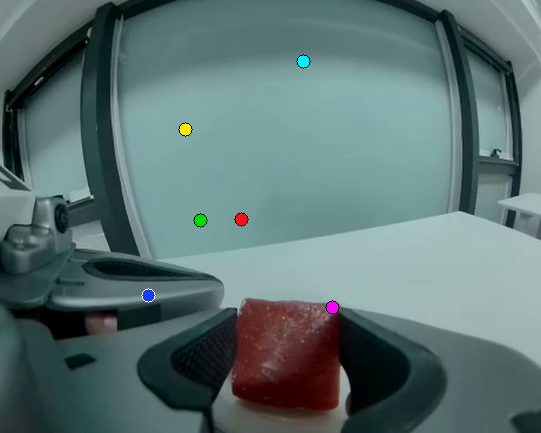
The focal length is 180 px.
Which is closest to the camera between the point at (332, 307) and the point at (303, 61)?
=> point at (332, 307)
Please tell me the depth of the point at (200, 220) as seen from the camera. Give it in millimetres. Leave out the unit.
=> 667
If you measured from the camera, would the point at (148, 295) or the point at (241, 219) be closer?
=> point at (148, 295)
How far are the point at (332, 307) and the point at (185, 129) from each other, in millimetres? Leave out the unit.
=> 696
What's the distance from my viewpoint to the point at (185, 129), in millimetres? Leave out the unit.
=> 578
